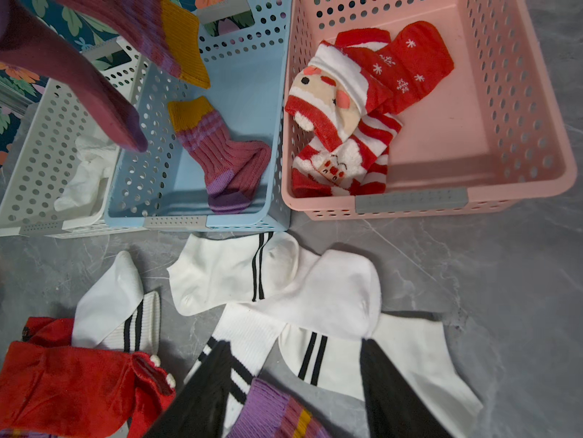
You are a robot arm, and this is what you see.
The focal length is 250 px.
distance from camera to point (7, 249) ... 45 cm.
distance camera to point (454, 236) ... 25 cm.
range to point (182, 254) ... 31 cm.
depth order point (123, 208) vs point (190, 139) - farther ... Point (190, 139).
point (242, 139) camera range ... 36 cm.
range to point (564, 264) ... 22 cm.
